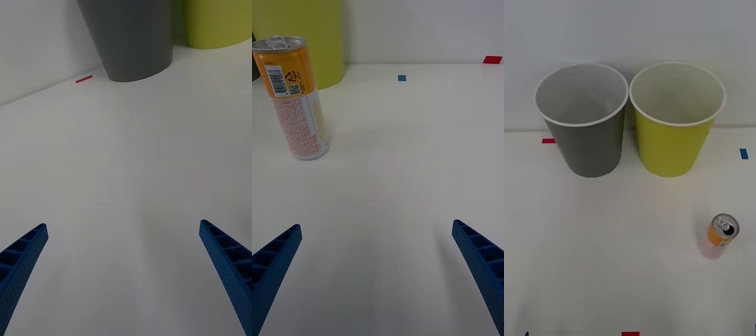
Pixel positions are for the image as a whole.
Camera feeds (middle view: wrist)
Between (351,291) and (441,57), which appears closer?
(351,291)

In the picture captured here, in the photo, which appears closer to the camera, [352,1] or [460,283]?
[460,283]

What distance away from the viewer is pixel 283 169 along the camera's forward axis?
0.264 meters

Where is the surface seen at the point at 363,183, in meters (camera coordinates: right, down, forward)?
(-0.014, 0.017, 0.243)

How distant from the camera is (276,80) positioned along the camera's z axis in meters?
0.195

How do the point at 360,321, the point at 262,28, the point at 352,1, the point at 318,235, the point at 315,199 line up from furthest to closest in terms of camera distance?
the point at 352,1
the point at 262,28
the point at 315,199
the point at 318,235
the point at 360,321

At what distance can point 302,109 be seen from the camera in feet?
0.729

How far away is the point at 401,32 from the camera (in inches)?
20.10

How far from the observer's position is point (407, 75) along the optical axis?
1.628 feet

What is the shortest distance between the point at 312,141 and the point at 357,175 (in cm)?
7.0

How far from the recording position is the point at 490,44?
0.524m

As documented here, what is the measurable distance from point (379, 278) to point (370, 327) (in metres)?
0.033

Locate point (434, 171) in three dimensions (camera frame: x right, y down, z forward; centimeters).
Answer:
(7.3, 0.2, 25.6)

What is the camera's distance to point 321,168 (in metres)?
0.265

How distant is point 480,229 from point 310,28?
40.7cm

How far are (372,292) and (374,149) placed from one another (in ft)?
0.587

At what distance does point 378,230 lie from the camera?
0.200m
